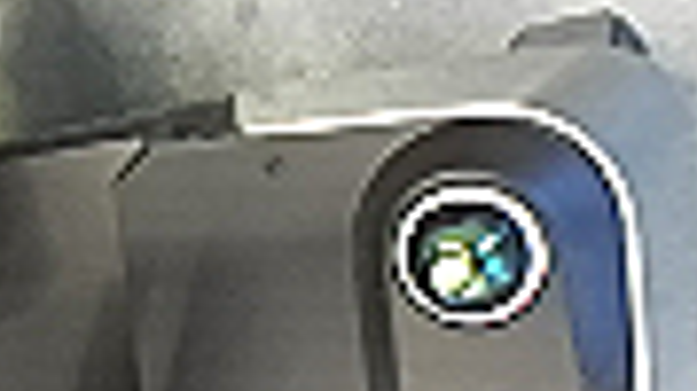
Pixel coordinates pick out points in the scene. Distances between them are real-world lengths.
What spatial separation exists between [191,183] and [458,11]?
0.286 metres

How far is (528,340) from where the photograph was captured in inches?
10.27

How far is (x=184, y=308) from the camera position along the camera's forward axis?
0.325m

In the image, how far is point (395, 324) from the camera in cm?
28.1

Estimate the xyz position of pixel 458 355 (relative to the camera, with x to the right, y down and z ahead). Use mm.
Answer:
(42, 62, 273)

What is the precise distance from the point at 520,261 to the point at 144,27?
48.0 centimetres

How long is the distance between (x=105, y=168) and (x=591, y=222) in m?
0.274

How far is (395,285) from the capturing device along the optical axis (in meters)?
0.278

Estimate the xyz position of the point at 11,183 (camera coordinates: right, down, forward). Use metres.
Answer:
(-0.216, -0.008, 0.439)

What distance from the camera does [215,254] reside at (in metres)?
0.317

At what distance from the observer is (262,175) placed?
0.306 metres

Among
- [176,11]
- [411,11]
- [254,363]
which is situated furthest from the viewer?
[176,11]

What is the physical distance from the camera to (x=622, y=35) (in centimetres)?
41.6

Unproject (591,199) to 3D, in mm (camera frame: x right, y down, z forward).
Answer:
(83, 2, 252)

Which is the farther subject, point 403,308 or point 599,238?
point 403,308

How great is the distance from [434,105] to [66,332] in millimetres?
266

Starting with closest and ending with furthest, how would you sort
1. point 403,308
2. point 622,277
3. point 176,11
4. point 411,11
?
point 622,277 < point 403,308 < point 411,11 < point 176,11

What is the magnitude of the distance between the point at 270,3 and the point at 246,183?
0.311m

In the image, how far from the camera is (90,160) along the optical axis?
0.413 m

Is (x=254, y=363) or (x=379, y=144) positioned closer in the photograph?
(x=379, y=144)

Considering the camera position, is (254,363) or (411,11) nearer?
(254,363)

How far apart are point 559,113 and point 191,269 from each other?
0.562 feet

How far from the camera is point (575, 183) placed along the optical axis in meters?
0.253
